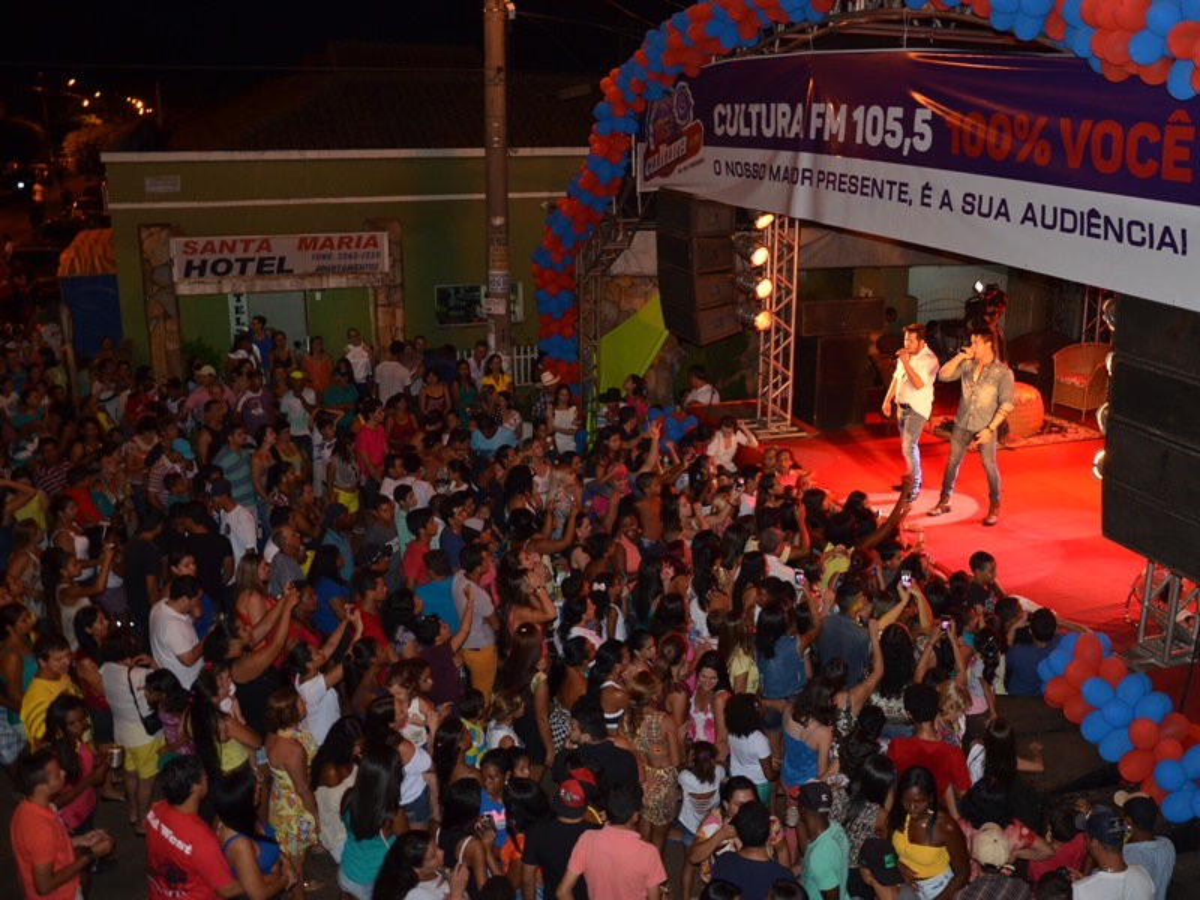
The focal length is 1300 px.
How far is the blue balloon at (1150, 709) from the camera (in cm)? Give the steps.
Opposite edges: (1134, 707), (1172, 707)
Physical size ≈ 22.4 cm
Apparent size = 1172 - 1134 = 38 px
Depth = focal length * physical size / apparent size = 1300 * 22.4 / 38 = 766.3 cm
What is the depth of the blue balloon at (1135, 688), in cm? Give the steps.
Opposite edges: (1118, 698), (1148, 676)
Physical size ≈ 22.0 cm
Apparent size = sqrt((1148 - 1118)^2 + (698 - 676)^2) = 37 px
Depth = focal length * physical size / apparent size = 1300 * 22.0 / 37 = 773.0 cm
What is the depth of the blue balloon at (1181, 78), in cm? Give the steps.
Opposite edges: (1181, 60), (1181, 100)
Physical size ≈ 19.6 cm
Apparent size = 100 - 60 = 40 px
Depth = focal length * physical size / apparent size = 1300 * 19.6 / 40 = 637.0 cm
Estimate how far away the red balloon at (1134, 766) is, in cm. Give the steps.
Opposite edges: (1116, 764), (1154, 764)
Physical size ≈ 21.8 cm
Apparent size = 1154 - 1116 = 38 px
Depth = focal length * physical size / apparent size = 1300 * 21.8 / 38 = 745.8 cm
